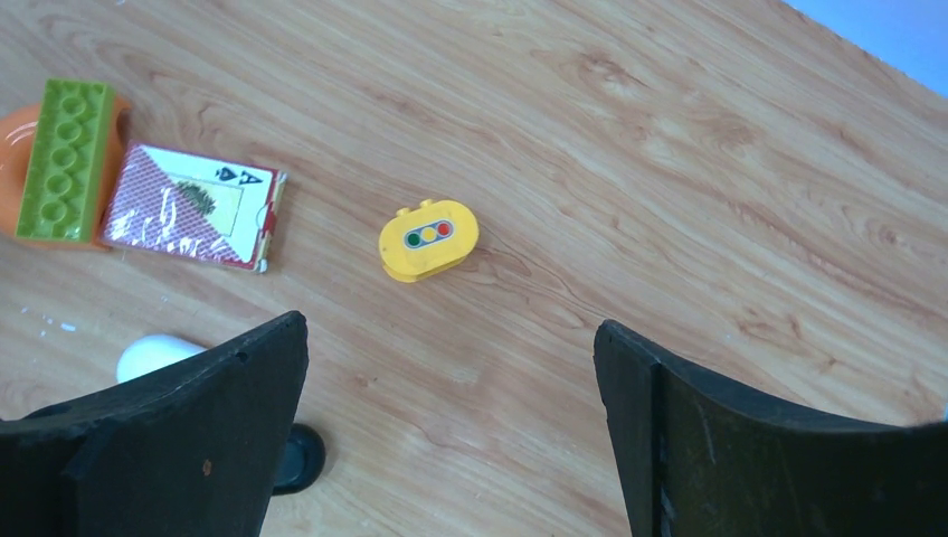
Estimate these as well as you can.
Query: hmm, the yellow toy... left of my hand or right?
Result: left
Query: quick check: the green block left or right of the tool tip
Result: left
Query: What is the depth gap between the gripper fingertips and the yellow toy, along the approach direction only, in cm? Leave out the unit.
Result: 12.2
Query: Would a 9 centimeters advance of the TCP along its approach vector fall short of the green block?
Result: Yes.
